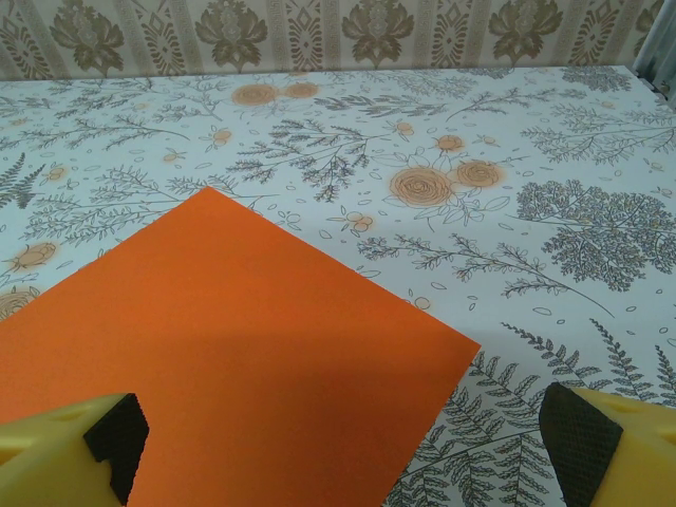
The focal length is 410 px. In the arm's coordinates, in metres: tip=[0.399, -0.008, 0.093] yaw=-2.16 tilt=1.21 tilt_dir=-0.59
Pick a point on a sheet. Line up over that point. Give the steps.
Sheet: at (232, 349)
Where the gripper would land: (351, 499)
Offset right in the image ~ -0.054 m
Offset up in the image ~ 0.064 m
Image right, in the arm's axes = (cos(yaw), sin(yaw)) = (cos(-2.16), sin(-2.16)) = (-0.556, -0.831)
Image up, in the arm's axes = (-sin(yaw), cos(yaw)) = (0.831, -0.556)
Move = offset right * image right + offset up * image up = -0.054 * (-0.556, -0.831) + 0.064 * (0.831, -0.556) = (0.083, 0.009) m
Goal = tip + move = (0.399, -0.008) + (0.083, 0.009) = (0.482, 0.001) m
Distance to move = sqrt(0.083**2 + 0.009**2) = 0.083 m
Lined up before moving (within 0.02 m)? 0.083 >= 0.02, so no
